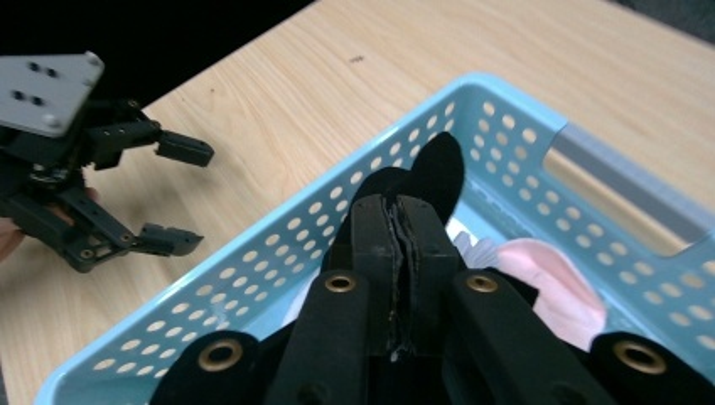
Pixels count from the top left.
Input: Relative to the camera, is the point at (221,294) farther off than the point at (629,189)? Return a boolean.
Output: True
Input: Relative to the camera, is the point at (184,151) farther off than the point at (596,151)? Return a boolean.
Output: True
Input: Relative to the camera, is the point at (518,232) farther off than the point at (240,181)? Return a boolean.
Output: False
Input: Give me the range from the camera to the point at (611,91).
Output: 30.3 centimeters
Input: I'm wondering how far the point at (221,294) is from the point at (629,189).
Output: 22.4 centimeters
Input: Roughly how far is the point at (611,91) from the point at (596,151) in the actual scene?
Output: 16.1 centimeters
